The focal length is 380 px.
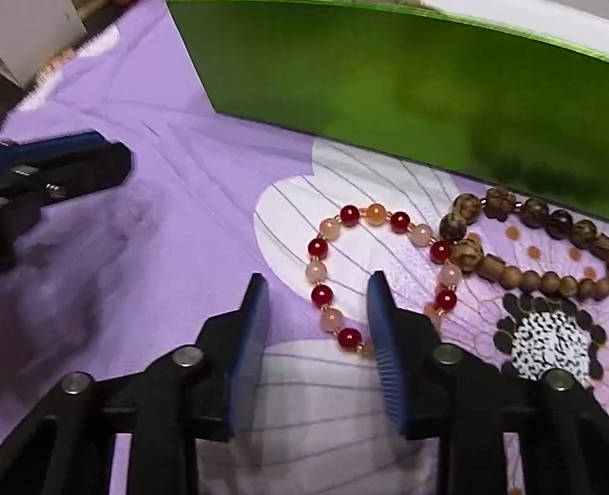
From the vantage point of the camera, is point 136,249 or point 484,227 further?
point 136,249

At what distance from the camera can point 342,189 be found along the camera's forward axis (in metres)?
0.159

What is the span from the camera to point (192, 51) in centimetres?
15.9

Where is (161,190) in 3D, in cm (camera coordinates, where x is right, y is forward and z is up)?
(-7.0, 17.7, 2.6)

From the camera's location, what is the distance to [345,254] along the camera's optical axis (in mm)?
145

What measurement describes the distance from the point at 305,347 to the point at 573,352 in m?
0.097

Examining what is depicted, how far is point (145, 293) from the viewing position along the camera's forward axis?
0.151m

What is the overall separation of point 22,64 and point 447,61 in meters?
0.392

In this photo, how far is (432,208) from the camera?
14.7 cm

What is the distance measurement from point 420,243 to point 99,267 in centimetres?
14.2

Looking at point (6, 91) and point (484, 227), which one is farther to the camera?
point (6, 91)

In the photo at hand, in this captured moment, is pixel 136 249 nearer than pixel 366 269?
No

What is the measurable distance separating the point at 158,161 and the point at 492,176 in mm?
161

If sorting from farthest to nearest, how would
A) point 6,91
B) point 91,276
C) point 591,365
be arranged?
point 6,91 → point 91,276 → point 591,365

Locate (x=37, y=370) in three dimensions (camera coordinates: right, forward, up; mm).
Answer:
(-124, 141, -64)

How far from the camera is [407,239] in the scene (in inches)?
5.62

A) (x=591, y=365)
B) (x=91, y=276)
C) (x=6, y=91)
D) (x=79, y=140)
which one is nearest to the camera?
(x=591, y=365)

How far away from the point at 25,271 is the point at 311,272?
15.8 cm

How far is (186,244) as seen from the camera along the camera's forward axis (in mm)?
160

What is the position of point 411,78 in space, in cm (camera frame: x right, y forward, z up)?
(3.7, 11.9, 5.8)

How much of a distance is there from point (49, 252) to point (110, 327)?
66 mm

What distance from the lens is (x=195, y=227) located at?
0.163 m

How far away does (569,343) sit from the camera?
0.110m
